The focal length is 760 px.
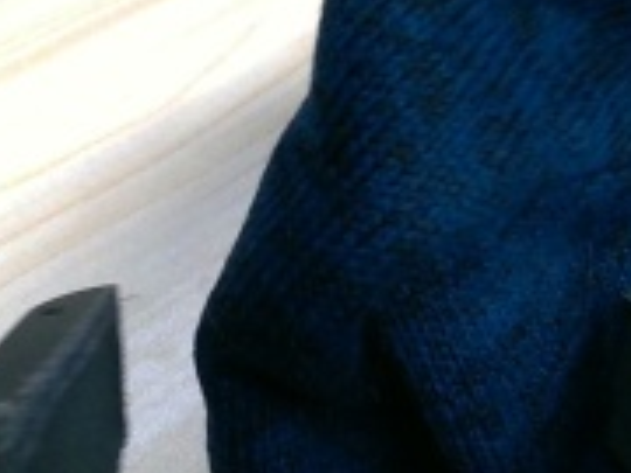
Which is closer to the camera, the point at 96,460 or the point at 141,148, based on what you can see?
the point at 96,460

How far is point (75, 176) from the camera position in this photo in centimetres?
20.3

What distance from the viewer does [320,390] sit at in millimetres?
107

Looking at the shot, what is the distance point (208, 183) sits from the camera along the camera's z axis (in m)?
0.21

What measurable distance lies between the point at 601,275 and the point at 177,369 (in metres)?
0.10

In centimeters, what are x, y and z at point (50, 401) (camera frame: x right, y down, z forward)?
(-2.7, 1.7, 7.5)

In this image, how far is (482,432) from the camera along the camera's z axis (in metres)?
0.10

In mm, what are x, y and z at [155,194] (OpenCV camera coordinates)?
(-43, -11, 203)

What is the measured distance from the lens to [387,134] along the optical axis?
0.10m

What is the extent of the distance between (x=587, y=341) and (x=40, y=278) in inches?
5.21

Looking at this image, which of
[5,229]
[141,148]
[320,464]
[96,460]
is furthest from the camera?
[141,148]

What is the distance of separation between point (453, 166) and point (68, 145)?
137 mm

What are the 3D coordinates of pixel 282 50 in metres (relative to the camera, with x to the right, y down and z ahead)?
(-0.011, -0.058, 0.242)

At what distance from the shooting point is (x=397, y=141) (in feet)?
0.33

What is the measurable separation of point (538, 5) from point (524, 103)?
14 millimetres

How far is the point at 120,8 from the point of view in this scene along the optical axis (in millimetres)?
241

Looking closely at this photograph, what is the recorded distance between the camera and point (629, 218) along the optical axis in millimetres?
116

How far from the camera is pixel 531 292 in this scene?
0.11 meters

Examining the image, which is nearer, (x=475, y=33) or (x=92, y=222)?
(x=475, y=33)

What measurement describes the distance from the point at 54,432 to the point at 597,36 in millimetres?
90

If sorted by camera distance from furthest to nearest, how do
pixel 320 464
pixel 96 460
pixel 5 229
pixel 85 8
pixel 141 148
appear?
pixel 85 8
pixel 141 148
pixel 5 229
pixel 320 464
pixel 96 460
